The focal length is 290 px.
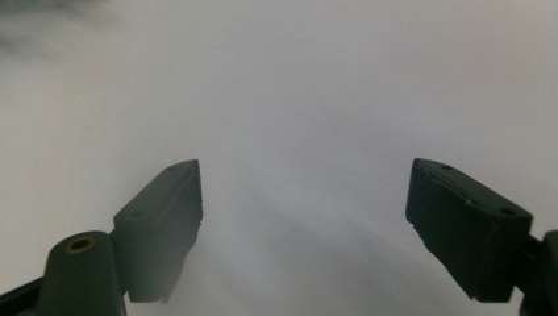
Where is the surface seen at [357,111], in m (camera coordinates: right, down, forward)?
(0.047, -0.028, 0.171)

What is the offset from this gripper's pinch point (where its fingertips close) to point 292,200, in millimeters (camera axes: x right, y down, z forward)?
(-2, 15, 29)

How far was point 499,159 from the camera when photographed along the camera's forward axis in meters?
0.146

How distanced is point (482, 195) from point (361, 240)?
0.210 feet

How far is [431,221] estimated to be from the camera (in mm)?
85

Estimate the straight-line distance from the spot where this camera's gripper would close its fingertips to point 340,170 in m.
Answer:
0.043

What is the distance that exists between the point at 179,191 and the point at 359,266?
8.4 cm

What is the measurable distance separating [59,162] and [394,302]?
0.187m

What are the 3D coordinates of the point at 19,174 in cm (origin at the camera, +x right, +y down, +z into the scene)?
(-14.7, 1.0, 16.1)

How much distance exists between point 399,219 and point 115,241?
0.379ft

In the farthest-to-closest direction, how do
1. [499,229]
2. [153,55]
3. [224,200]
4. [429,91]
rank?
1. [153,55]
2. [429,91]
3. [224,200]
4. [499,229]

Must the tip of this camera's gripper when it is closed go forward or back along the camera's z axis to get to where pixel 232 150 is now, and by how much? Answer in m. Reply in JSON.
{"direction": "forward", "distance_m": 0.047}

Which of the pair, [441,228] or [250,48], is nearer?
[441,228]

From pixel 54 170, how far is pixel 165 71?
0.304 feet

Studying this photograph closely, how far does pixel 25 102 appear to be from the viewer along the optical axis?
19.4 cm

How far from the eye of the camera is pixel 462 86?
0.177 m

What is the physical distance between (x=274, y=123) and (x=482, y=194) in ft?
0.377

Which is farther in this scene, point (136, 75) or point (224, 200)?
point (136, 75)

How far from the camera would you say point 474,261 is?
0.070m

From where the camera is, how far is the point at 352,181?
14.5 cm

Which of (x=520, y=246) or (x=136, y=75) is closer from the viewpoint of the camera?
(x=520, y=246)

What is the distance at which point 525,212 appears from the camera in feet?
0.213

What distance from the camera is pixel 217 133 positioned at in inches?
6.59

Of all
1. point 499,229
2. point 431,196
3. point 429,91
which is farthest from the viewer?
point 429,91

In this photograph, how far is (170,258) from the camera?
7.1 centimetres

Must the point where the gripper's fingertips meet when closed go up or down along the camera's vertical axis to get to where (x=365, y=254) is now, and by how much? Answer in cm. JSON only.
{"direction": "down", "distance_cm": 3.6}

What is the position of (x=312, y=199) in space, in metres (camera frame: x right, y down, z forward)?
(0.017, 0.021, 0.141)
